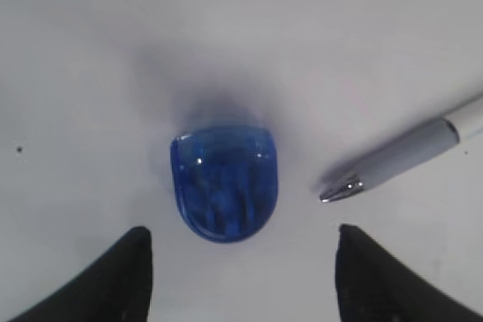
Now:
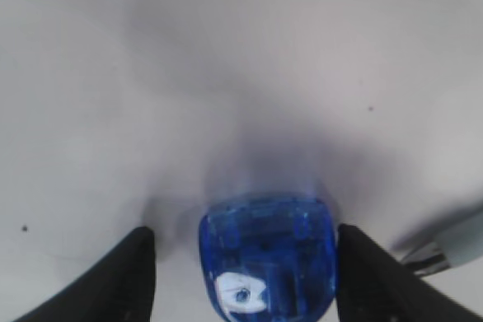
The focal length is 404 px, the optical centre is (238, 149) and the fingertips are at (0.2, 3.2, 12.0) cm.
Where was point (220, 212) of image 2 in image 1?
[187, 136]
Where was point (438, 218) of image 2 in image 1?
[354, 155]
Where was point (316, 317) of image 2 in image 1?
[261, 222]
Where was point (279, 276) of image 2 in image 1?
[233, 186]
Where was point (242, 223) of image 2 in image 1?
[205, 142]
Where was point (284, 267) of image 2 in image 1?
[237, 179]
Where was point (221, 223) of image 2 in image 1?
[188, 142]
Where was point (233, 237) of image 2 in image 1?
[198, 152]
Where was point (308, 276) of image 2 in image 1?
[256, 187]
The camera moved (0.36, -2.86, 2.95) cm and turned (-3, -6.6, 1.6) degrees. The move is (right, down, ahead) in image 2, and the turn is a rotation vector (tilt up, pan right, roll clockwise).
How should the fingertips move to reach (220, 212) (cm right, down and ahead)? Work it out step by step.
In image 1: (187, 136)
Lens distortion: small
Corrected for the turn = (187, 136) rotated by (3, 6.6, -1.6) degrees = (233, 116)
Disparity in y = 116 - 212 = -96 px
Pixels from centre = 116 - 149 = -33 px
Depth = (focal length * move down - pixels from centre * move ahead) / disparity = (404 * (-2.86) - (-33) * 2.95) / (-96) = (-1155.44 - (-97.35)) / (-96) = -1058.09 / (-96) = 11.0 cm
Right of the camera = (x - centre x) * depth / focal length = (220 - 238) * 11.0 / 404 = -0.5 cm
Down from the camera = (y - centre y) * depth / focal length = (212 - 149) * 11.0 / 404 = 1.7 cm
From the fingertips = (right, down, depth) - fingertips = (-0.5, 1.7, 11.0) - (0.2, 3.2, 12.0) = (-0.7, -1.5, -1.0) cm
If I closed now, would that point be between the fingertips? maybe
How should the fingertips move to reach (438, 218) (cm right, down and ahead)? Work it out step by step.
In image 1: (354, 155)
Lens distortion: small
Corrected for the turn = (354, 155) rotated by (3, 6.6, -1.6) degrees = (406, 130)
Disparity in y = 130 - 218 = -88 px
Pixels from centre = 130 - 149 = -19 px
Depth = (focal length * move down - pixels from centre * move ahead) / disparity = (404 * (-2.86) - (-19) * 2.95) / (-88) = (-1155.44 - (-56.05)) / (-88) = -1099.39 / (-88) = 12.5 cm
Right of the camera = (x - centre x) * depth / focal length = (438 - 238) * 12.5 / 404 = 6.2 cm
Down from the camera = (y - centre y) * depth / focal length = (218 - 149) * 12.5 / 404 = 2.1 cm
From the fingertips = (right, down, depth) - fingertips = (6.2, 2.1, 12.5) - (0.2, 3.2, 12.0) = (6.0, -1.1, 0.5) cm
If I closed now, would that point be between the fingertips? no
